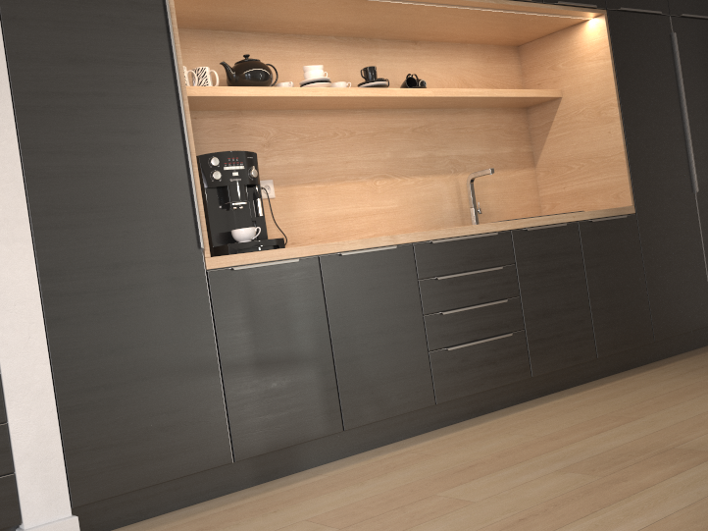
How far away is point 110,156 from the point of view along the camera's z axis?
2874 mm

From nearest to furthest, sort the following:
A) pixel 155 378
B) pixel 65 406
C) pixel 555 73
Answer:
pixel 65 406, pixel 155 378, pixel 555 73

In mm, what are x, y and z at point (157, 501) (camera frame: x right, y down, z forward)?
(-669, 801, 2921)

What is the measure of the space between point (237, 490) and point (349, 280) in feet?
3.02

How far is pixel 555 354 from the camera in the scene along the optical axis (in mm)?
4199

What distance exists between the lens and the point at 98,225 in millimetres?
2825

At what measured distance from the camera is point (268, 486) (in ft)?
10.3

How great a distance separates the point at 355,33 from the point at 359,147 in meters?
0.56

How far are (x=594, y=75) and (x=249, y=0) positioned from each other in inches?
83.8

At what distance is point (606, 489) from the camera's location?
2.56 meters

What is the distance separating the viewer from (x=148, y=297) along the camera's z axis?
291 centimetres

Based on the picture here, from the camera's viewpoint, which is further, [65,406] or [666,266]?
[666,266]

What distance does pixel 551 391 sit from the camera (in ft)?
13.9

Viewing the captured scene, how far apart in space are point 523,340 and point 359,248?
103 cm

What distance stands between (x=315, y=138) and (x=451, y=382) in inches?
52.2

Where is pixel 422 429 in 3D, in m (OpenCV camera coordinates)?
(0.29, 0.69, 3.70)

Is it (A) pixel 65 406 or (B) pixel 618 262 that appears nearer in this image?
(A) pixel 65 406

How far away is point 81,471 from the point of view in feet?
8.91

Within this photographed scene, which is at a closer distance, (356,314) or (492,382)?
(356,314)

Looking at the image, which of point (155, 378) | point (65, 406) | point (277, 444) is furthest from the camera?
point (277, 444)

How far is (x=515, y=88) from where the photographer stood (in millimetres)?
5109

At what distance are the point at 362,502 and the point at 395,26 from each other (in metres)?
2.46

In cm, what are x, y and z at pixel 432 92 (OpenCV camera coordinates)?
(39, -85, 433)
